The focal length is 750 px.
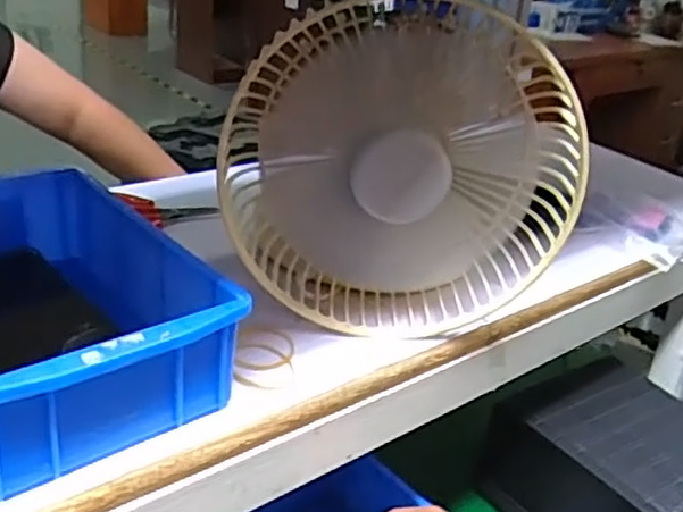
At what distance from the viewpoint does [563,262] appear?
61.0 cm

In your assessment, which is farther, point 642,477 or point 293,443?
point 642,477

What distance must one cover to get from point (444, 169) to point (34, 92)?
2.475 feet

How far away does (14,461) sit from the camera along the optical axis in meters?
0.307

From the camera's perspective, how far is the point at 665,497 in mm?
535

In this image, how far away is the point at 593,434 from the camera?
586mm

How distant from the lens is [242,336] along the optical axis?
43.2cm

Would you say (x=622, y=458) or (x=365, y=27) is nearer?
(x=365, y=27)

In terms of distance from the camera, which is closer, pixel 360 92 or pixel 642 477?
pixel 360 92

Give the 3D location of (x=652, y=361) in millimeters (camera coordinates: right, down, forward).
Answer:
(318, 108, 756)

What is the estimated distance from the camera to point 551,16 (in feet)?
8.977

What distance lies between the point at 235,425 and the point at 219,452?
0.015 metres

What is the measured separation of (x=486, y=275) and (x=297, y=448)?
16.4 cm

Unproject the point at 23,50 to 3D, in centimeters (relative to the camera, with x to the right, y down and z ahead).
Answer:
(-40.0, -25.9, 95.9)

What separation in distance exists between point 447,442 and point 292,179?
339 millimetres

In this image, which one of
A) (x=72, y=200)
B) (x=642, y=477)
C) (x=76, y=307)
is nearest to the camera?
(x=76, y=307)

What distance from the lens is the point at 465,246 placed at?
476 mm

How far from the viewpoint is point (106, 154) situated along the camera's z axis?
1.056m

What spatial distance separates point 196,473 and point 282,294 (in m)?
0.118

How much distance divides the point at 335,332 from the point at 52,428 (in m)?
0.177

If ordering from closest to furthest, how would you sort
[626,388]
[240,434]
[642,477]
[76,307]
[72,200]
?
[240,434], [76,307], [72,200], [642,477], [626,388]

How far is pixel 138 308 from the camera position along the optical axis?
432mm

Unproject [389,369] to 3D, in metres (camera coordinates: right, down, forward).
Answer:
(0.027, 0.064, 0.425)
